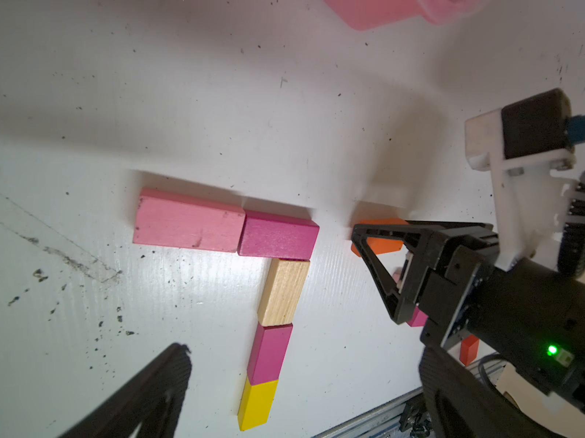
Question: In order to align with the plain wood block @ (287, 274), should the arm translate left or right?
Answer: left

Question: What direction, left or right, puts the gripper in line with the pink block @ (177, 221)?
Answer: left

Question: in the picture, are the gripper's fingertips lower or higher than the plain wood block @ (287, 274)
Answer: lower

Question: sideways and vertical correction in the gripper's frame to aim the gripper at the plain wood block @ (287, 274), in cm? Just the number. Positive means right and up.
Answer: -1.6, -4.0

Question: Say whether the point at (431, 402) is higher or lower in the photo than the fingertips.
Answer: lower

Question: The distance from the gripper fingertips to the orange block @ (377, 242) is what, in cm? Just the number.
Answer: 15.5

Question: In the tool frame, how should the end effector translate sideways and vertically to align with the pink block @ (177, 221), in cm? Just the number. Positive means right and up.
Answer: -7.7, 2.1

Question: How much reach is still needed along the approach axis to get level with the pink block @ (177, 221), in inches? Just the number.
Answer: 2.6

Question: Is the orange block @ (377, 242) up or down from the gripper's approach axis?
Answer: down

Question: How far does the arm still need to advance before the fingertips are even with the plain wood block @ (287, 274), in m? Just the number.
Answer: 0.097

